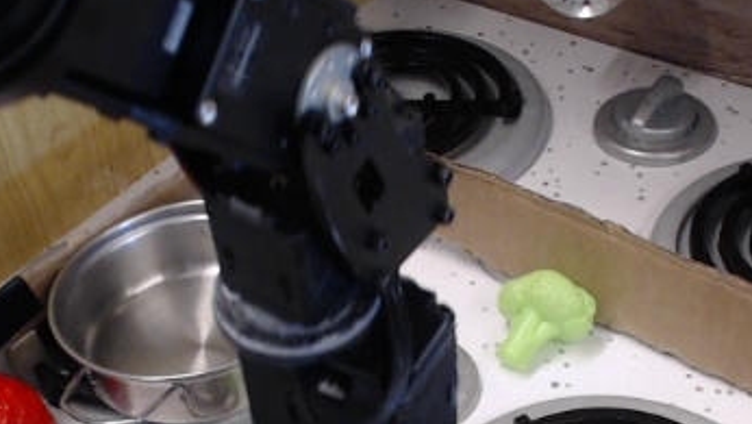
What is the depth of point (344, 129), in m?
0.25
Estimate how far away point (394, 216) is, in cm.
28.5
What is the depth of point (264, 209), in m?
0.28
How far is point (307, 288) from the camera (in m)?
0.28
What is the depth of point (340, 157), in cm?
25.6
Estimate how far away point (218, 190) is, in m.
0.28
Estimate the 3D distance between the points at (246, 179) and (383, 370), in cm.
5.1
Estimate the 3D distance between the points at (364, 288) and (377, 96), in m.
0.06
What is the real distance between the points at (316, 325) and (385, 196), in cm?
3.5
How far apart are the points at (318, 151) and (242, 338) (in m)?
0.06
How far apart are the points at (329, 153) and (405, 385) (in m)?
0.06
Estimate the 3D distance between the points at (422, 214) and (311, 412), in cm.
5.6
